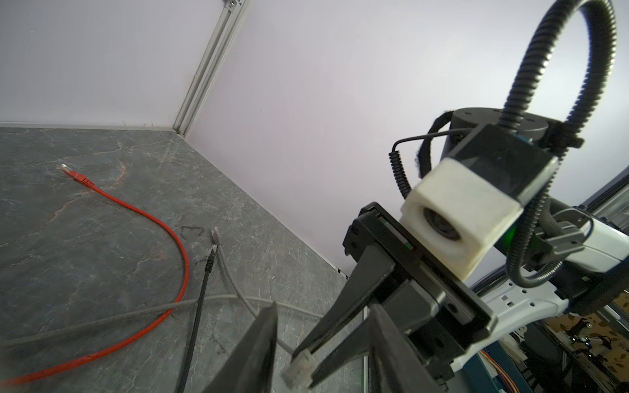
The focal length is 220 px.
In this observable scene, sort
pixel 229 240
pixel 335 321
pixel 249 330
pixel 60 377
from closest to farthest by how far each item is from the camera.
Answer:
1. pixel 249 330
2. pixel 335 321
3. pixel 60 377
4. pixel 229 240

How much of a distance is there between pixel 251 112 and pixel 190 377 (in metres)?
0.59

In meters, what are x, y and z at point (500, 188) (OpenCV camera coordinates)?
(0.063, -0.002, 0.077)

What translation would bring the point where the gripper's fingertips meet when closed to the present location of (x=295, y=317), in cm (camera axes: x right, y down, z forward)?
(-4.2, 16.8, 32.3)

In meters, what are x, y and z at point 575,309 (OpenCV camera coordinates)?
(0.387, 0.164, 0.332)

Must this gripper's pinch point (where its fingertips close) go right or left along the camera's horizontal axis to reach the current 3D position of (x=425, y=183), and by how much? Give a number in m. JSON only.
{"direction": "right", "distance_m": 0.046}

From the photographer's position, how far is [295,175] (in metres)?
0.68

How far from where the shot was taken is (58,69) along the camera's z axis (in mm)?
378

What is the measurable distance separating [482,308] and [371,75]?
577 mm

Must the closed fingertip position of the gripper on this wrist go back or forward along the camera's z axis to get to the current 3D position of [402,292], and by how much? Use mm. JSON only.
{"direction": "forward", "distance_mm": 35}

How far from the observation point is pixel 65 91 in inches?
15.86

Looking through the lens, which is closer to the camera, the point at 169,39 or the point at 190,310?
the point at 190,310

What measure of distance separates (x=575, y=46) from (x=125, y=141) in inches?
39.78

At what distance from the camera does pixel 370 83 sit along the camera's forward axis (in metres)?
0.59

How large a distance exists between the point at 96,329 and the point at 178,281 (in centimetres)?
9.8

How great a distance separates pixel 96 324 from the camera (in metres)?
0.24

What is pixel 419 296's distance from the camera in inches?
4.97

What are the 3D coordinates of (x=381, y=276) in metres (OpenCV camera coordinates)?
(0.038, 0.047, 0.134)

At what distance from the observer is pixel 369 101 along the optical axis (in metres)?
0.60

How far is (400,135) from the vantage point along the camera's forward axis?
60.5 cm

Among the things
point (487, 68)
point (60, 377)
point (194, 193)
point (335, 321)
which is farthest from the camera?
point (487, 68)

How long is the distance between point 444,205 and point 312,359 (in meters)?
0.10

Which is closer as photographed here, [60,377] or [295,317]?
[60,377]

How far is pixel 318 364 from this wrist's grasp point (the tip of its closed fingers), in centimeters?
4.3

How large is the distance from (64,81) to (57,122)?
78 mm

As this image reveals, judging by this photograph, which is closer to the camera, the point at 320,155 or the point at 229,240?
the point at 229,240

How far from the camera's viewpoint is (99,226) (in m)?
0.32
